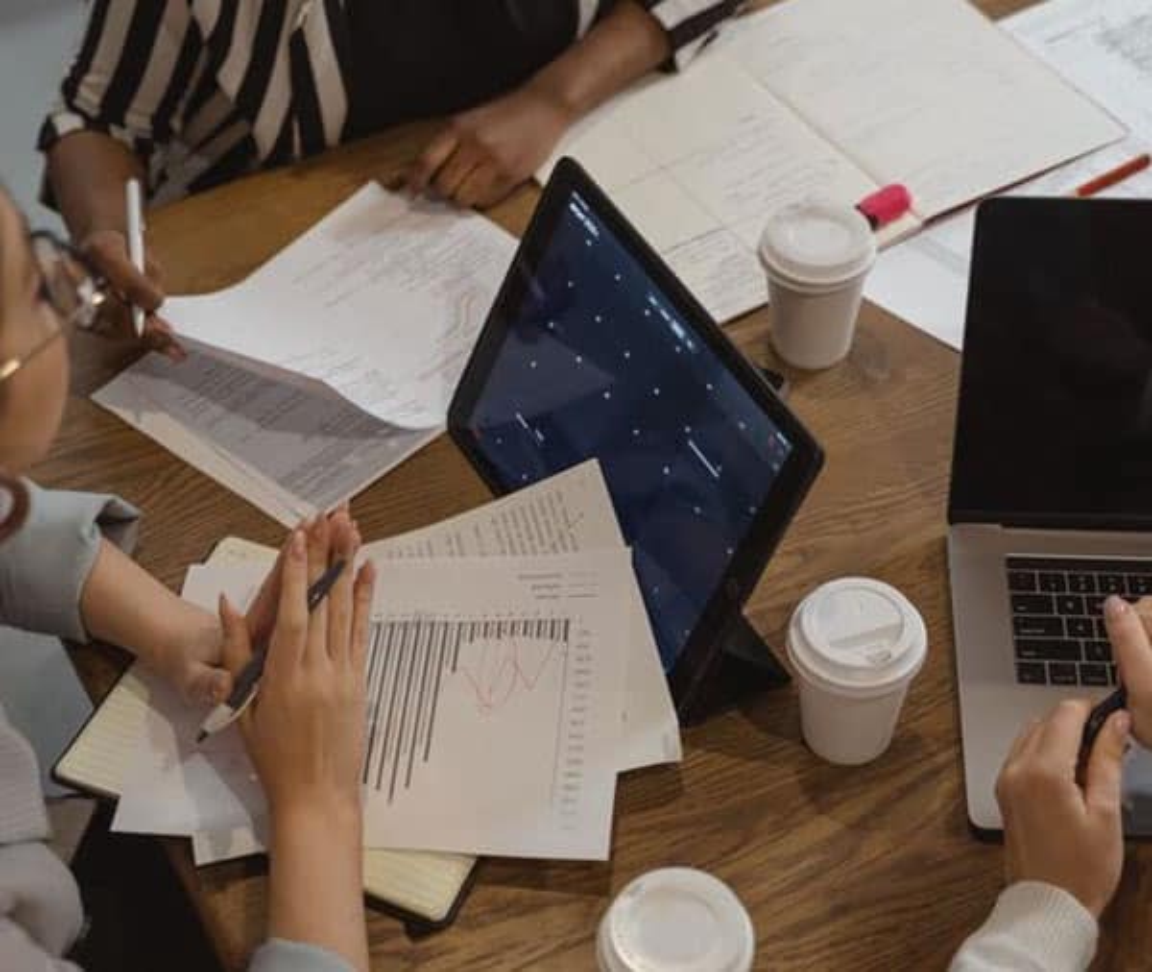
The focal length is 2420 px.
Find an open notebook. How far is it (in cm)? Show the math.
Position in the image: (384, 869)
Opposite edges: (96, 711), (457, 907)
Apparent size = √((457 − 96)² + (907 − 711)²) = 411 px
True size ≈ 21.3 cm
Distance from the camera = focal length × true size ÷ apparent size = 2420 × 21.3 ÷ 411 = 125.4 cm
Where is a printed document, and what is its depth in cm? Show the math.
Position in the image: (444, 711)
Opposite edges: (125, 788), (621, 669)
Apparent size = √((621 − 125)² + (788 − 669)²) = 510 px
True size ≈ 27.0 cm
Distance from the camera = focal length × true size ÷ apparent size = 2420 × 27.0 ÷ 510 = 128.1 cm
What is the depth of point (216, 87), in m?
1.68
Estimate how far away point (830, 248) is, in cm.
140.9
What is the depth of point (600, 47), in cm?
166.4
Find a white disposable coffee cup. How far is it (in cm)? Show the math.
Position in the image: (855, 665)
Opposite edges: (843, 763), (864, 579)
Apparent size = √((864 − 843)² + (763 − 579)²) = 185 px
True size ≈ 9.4 cm
Distance from the camera = focal length × true size ÷ apparent size = 2420 × 9.4 ÷ 185 = 123.0 cm
